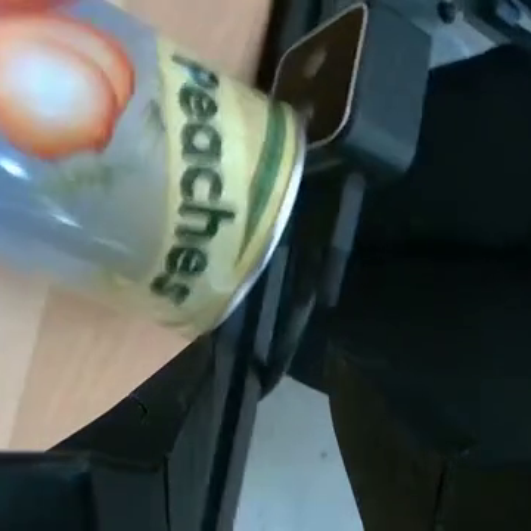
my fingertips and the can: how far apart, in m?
Roughly 0.071 m

